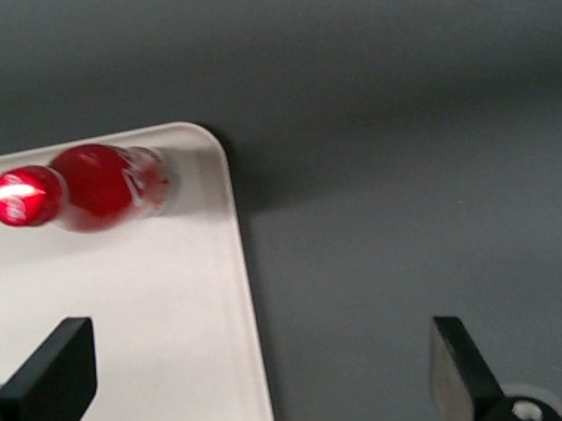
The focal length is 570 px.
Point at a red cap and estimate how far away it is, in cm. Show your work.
Pixel: (27, 194)
Edges: (26, 167), (26, 225)
Span in pixels = 225 - 167 = 58 px
Physical span ~ 2.6 cm
Depth = focal length * physical span / span in pixels = 570 * 2.6 / 58 = 25.6 cm
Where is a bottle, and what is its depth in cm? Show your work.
Pixel: (96, 186)
Edges: (66, 150), (91, 231)
Span in pixels = sqrt((91 - 66)**2 + (231 - 150)**2) = 85 px
Physical span ~ 4.5 cm
Depth = focal length * physical span / span in pixels = 570 * 4.5 / 85 = 30.2 cm
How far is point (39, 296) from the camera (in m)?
0.433
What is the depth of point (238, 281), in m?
0.425
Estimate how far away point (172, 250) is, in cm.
42.9
